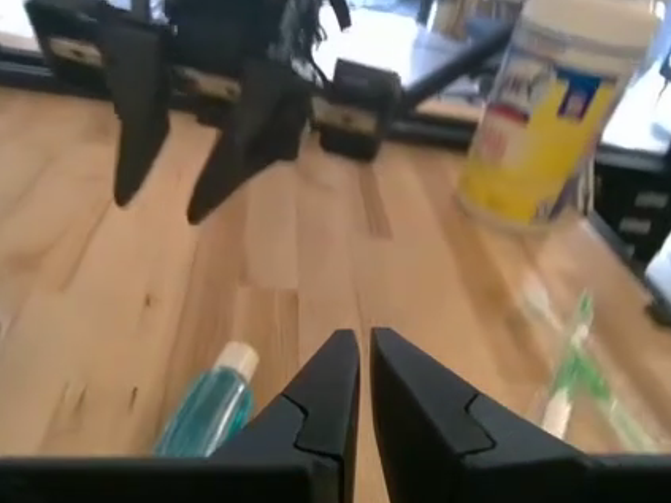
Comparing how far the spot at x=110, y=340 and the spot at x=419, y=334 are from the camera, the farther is the spot at x=419, y=334.
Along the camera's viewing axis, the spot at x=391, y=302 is 39.3 cm out.
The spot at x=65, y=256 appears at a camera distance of 36.1 cm.
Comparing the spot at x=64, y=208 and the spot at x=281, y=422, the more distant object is the spot at x=64, y=208.
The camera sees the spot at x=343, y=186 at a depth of 52.4 cm.
